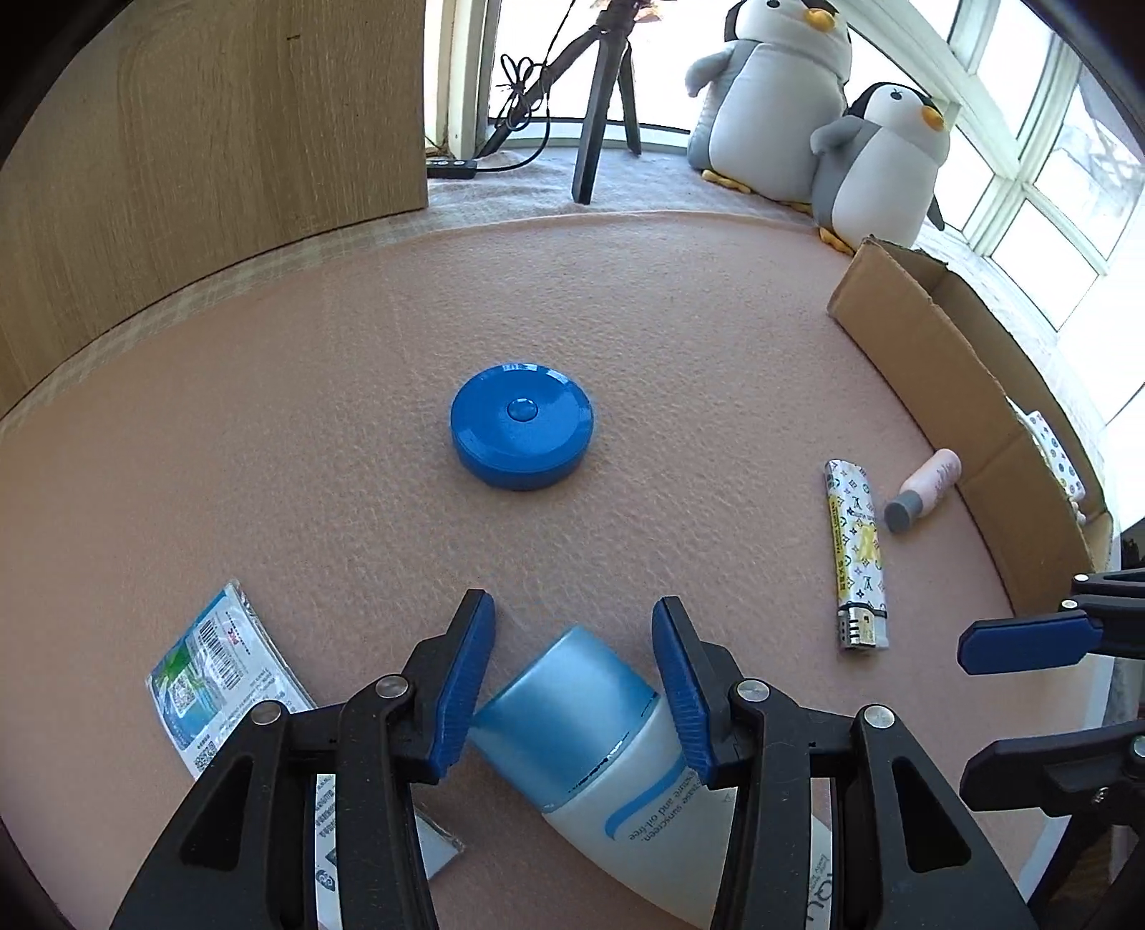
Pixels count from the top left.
> To make the light-blue cap located at (574, 708) bump the grey cap located at (904, 508) by a sideways shove, should the shove go leftward or rightward, as the camera sees it?
Rightward.
> Suppose you skip the grey cap located at (904, 508) except when it is farther from the camera than the light-blue cap located at (574, 708). Do you skip the grey cap located at (904, 508)?
No.
> If a tape measure were stretched from the light-blue cap located at (574, 708) to the patterned lighter, which way would it unroll in the image, right or left?
Right.
> To move the grey cap located at (904, 508) closer to the middle of the picture, which way would it have to go, left or right?
Left.
> In the image, which direction should the patterned lighter be nudged to increase its distance from the round blue tape measure, left or right?
Right.
> Turn the image upside down: which of the light-blue cap located at (574, 708) or the patterned lighter would now appear lower?
The patterned lighter.
